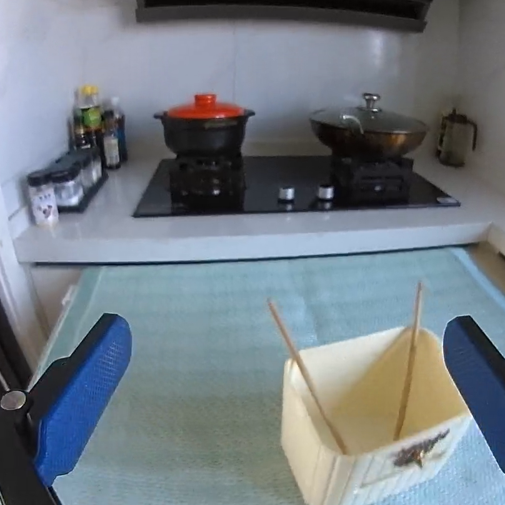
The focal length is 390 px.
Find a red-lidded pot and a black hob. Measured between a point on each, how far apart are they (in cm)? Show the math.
Red-lidded pot: pixel (203, 127), depth ~ 84.0 cm
Black hob: pixel (295, 189), depth ~ 90.7 cm
Gap in the image plane ~ 24.7 cm
Depth gap = 90.7 - 84.0 = 6.7 cm
Straight-line distance = sqrt(gap in the image plane**2 + depth gap**2) = sqrt(24.7**2 + 6.7**2) = 25.6 cm
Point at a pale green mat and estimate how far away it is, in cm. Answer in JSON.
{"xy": [177, 327], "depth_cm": 53.5}
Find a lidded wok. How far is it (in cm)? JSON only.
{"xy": [366, 134], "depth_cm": 84.4}
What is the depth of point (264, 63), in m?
1.126
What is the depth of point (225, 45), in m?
1.086
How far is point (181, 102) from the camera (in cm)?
112.8
